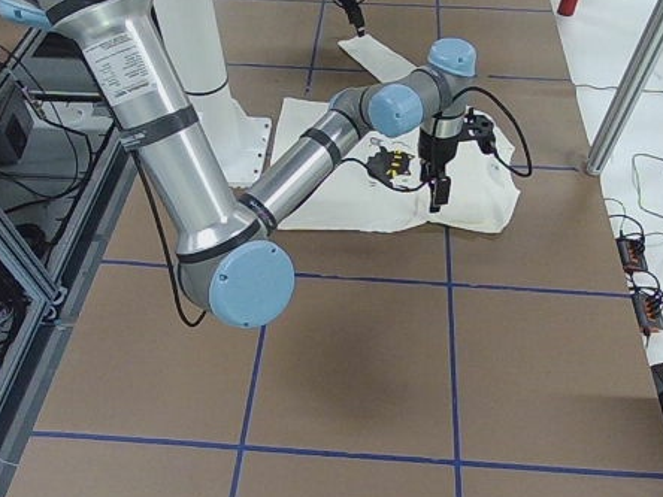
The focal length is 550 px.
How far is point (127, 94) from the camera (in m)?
0.60
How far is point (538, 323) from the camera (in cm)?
118.1
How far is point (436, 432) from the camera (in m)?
1.04
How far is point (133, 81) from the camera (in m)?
0.60
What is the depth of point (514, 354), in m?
1.13
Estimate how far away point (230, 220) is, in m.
0.69
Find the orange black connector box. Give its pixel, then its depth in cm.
(633, 255), 137.7 cm
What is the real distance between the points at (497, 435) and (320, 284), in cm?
49.0
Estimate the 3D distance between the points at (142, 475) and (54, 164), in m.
2.00
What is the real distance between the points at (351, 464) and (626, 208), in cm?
105.6
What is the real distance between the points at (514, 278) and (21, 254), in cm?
167.6
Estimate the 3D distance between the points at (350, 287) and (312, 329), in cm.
13.5
